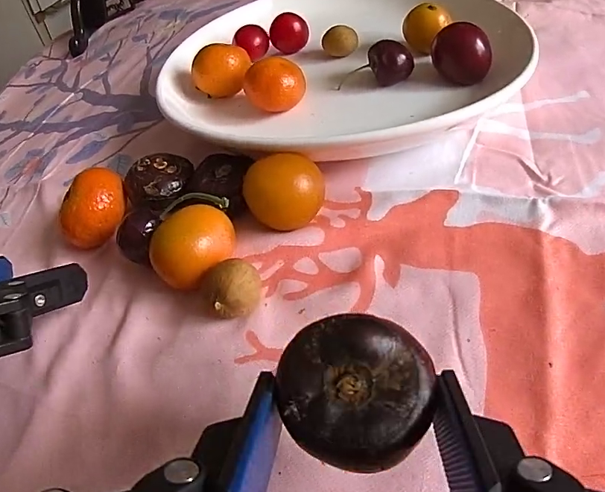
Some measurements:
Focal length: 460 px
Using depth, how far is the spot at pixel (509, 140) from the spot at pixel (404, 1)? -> 7.6 in
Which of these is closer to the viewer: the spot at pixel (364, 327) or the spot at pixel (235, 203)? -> The spot at pixel (364, 327) is closer to the camera.
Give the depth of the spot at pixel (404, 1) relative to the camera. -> About 13.6 in from the camera.
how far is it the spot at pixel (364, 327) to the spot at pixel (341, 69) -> Approximately 9.4 in.
